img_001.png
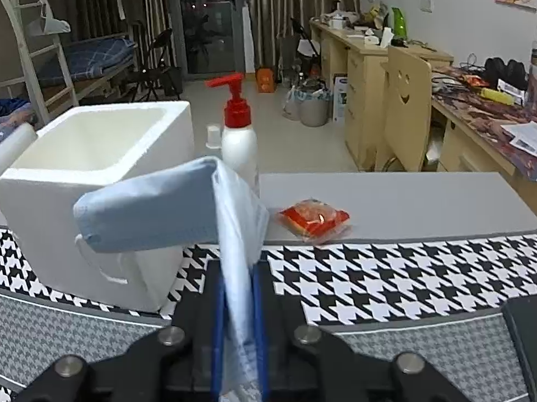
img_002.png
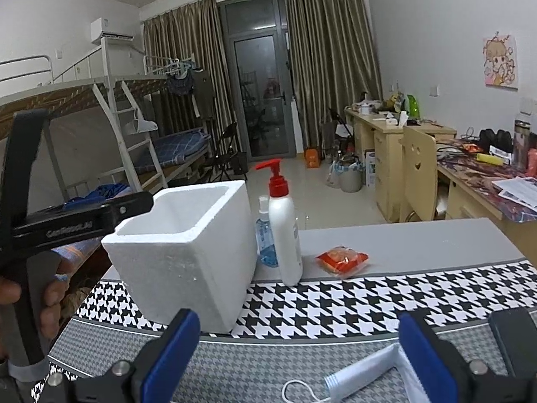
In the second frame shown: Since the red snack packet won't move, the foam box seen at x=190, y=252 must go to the right in the image to meet it.
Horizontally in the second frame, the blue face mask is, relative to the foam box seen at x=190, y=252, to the right.
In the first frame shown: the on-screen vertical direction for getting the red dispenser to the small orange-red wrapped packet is down
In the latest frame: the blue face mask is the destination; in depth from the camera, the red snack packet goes closer
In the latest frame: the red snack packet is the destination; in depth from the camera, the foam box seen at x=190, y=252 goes farther
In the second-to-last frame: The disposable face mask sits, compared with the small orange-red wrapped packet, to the left in the photo.
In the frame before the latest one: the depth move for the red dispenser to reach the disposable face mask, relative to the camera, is closer
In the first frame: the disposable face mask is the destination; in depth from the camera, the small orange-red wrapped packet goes closer
